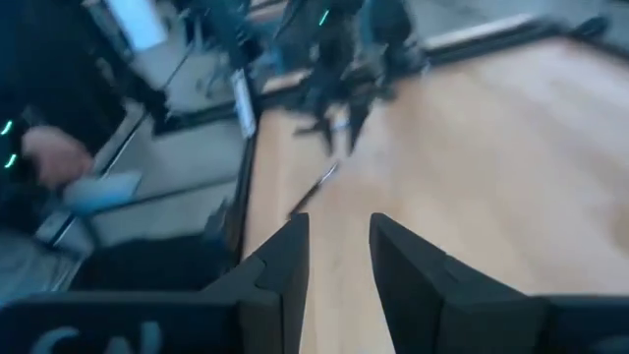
the spot at pixel [449, 147] distance to camera - 515 mm.
the spot at pixel [624, 204] distance to camera - 367 mm.
the spot at pixel [542, 285] distance to camera - 321 mm.
the spot at pixel [364, 153] distance to camera - 558 mm.
the spot at pixel [413, 89] distance to camera - 682 mm.
the spot at pixel [43, 328] distance to camera - 35 mm.
3D distance between the spot at pixel [542, 285] and the spot at pixel [413, 89] - 470 mm.
